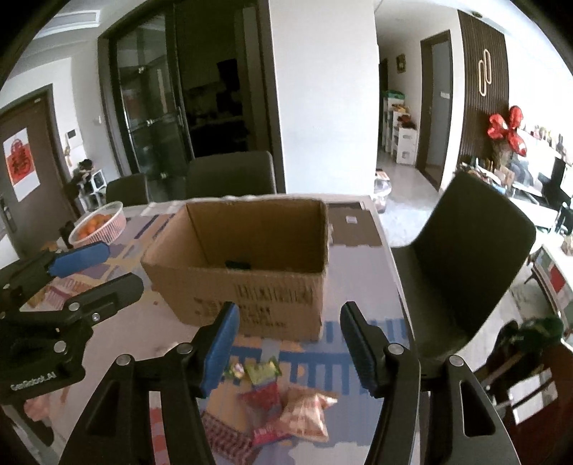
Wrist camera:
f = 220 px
Operator: Camera distance of point <338, 290>?
Robot: Maybe 0.370 m.
Operator: Please tell me the depth of point <184, 152> as seen from the camera.
Robot: That's 1.484 m.
Operator: Estimate depth: point <349, 202>.
Robot: 0.611 m or so.
Operator: What's the depth of point <148, 230> in this frame?
Robot: Its depth is about 0.585 m.
Operator: By what amount is point <471, 263> deeper than point <356, 298>?
Robot: Close to 0.102 m.
